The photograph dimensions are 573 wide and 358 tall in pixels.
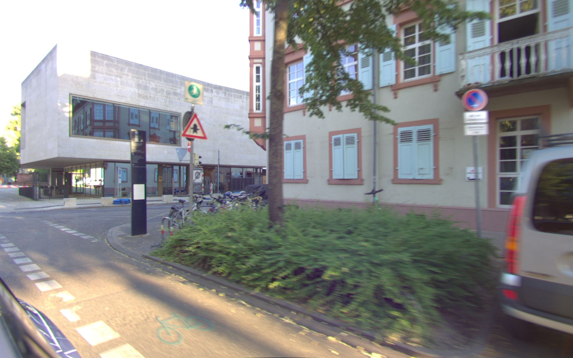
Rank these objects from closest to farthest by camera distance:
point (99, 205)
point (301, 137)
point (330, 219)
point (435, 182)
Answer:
point (330, 219) → point (435, 182) → point (301, 137) → point (99, 205)

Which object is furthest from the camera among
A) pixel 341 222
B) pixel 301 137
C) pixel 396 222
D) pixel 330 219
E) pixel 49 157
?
pixel 49 157

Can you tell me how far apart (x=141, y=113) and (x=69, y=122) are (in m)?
16.4

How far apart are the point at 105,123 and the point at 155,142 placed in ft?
19.5

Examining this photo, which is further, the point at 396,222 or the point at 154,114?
the point at 154,114

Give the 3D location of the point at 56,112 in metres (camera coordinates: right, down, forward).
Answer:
(-15.21, -4.26, 20.09)

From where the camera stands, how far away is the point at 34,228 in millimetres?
9804

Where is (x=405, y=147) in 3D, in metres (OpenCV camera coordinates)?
(3.94, -0.96, 9.55)

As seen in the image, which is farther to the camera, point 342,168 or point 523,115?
point 342,168

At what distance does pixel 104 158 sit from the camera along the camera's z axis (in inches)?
856

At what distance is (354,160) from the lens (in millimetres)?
10687

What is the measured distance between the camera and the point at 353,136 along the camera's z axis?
10727 millimetres

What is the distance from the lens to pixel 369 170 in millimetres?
10363

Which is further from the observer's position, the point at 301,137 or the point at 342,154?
the point at 301,137

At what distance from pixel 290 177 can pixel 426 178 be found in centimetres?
543

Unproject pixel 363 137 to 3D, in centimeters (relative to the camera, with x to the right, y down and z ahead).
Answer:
(289, -140, 1050)

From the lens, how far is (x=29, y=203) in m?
21.9

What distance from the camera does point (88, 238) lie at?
814 cm

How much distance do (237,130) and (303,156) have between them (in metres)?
7.30

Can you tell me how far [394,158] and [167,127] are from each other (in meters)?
34.9

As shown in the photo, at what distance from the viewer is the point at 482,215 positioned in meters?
8.14

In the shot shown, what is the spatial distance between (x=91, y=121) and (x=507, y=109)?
40.1 m

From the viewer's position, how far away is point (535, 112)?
24.5ft
